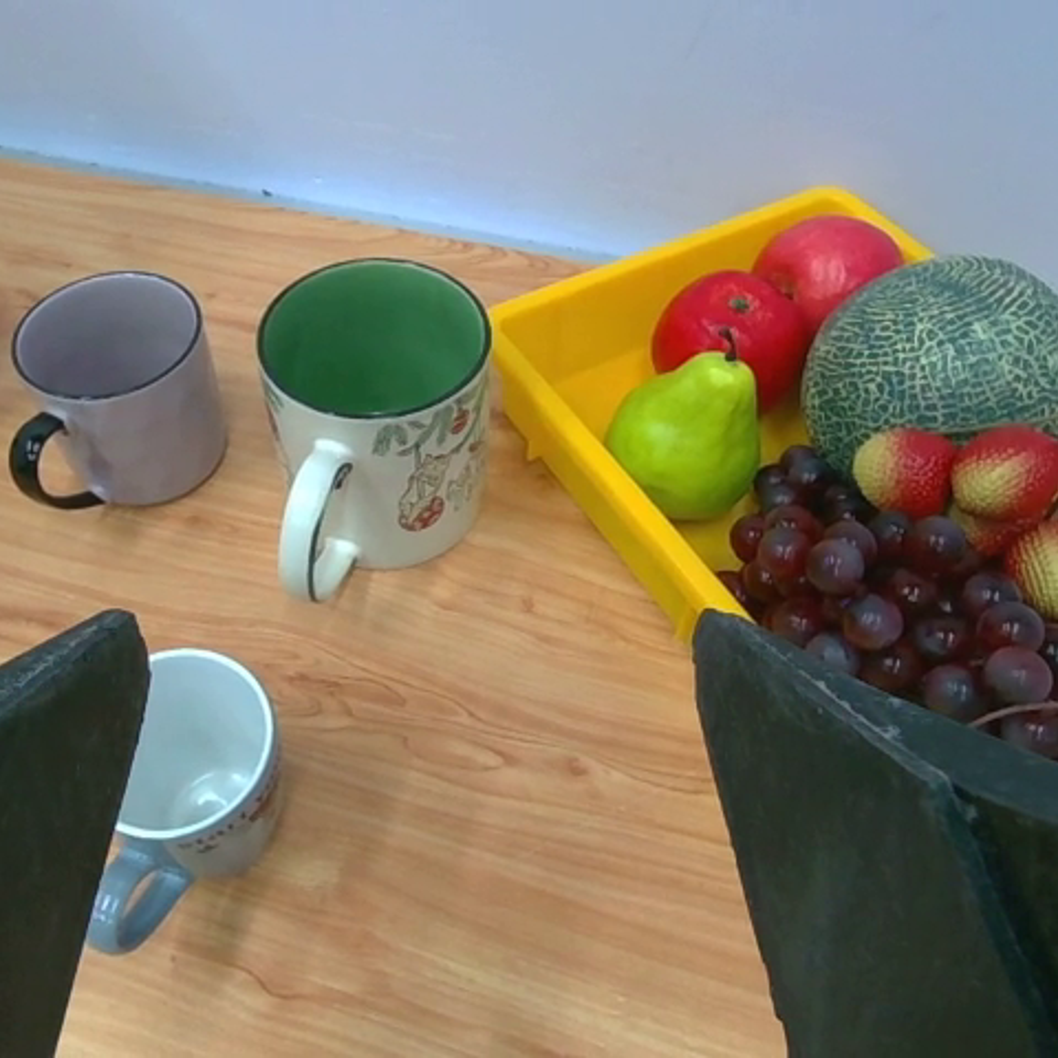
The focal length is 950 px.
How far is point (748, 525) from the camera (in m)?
0.408
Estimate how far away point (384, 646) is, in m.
0.441
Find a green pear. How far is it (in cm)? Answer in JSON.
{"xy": [686, 424], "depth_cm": 42.9}
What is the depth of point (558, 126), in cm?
57.6
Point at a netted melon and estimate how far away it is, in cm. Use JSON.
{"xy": [953, 353], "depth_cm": 39.2}
